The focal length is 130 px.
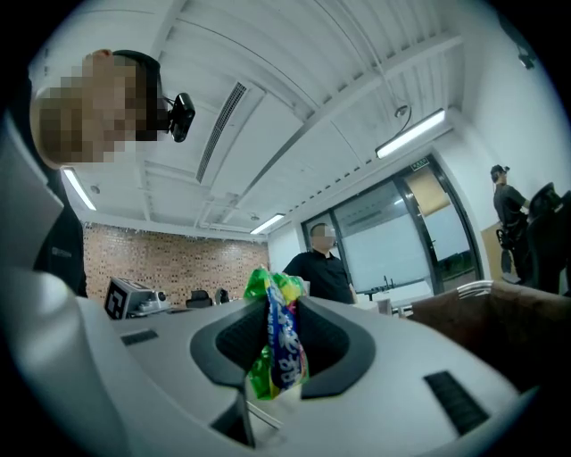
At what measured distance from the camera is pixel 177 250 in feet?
9.274

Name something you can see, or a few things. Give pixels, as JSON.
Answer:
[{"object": "bag", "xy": [278, 344]}]

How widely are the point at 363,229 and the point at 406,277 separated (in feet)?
4.059

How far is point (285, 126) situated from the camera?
3.888ft

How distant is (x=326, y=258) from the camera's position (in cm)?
100.6

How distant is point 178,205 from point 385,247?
422.4cm

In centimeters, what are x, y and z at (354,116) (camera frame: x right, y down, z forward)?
(91.9, -146.2, 136.3)

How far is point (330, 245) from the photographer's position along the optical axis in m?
1.006

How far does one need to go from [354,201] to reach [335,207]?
1.593ft

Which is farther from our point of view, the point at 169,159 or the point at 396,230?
the point at 396,230

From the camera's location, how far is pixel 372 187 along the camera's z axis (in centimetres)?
247.5

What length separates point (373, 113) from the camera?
1.304 metres

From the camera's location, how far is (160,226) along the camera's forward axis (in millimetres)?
2498

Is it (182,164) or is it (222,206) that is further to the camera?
(222,206)

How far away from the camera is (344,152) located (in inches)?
76.50

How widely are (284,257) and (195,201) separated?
2.631m

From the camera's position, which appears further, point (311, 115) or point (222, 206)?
point (222, 206)

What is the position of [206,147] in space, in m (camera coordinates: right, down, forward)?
(-0.891, -0.905, 1.276)
